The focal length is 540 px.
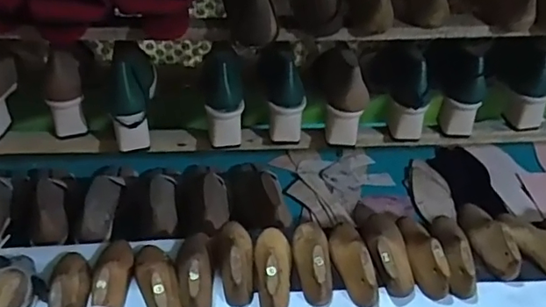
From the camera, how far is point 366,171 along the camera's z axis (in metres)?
1.143

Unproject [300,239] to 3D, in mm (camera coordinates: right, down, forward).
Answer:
(40, 124, 775)

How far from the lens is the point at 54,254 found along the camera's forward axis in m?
0.781

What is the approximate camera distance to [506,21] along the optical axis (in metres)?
0.709

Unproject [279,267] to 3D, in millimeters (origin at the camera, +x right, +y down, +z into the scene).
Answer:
(9, 153, 718)

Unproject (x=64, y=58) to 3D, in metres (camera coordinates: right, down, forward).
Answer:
(-0.293, -0.134, 0.753)

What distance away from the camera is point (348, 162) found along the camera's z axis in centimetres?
116.2

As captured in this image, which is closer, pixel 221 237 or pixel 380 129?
pixel 221 237

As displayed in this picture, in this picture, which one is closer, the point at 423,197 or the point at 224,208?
the point at 224,208

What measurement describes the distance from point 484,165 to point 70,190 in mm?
864

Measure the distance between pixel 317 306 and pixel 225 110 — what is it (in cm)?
30.1

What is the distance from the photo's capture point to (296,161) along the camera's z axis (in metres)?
1.138

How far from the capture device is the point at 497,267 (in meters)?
0.762

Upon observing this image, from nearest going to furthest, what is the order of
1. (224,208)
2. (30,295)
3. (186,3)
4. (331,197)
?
(186,3)
(30,295)
(224,208)
(331,197)

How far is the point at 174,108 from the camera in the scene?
1.181m

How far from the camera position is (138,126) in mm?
757

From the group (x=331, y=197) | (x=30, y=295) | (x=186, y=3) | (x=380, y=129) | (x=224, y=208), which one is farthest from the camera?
(x=331, y=197)

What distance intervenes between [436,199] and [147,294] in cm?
60.4

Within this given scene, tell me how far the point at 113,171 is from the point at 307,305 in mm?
542

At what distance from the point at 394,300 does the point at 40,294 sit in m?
0.477

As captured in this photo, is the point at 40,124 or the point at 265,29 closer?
the point at 265,29

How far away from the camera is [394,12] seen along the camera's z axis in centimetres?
71.5

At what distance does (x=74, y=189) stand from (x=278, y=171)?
16.26 inches
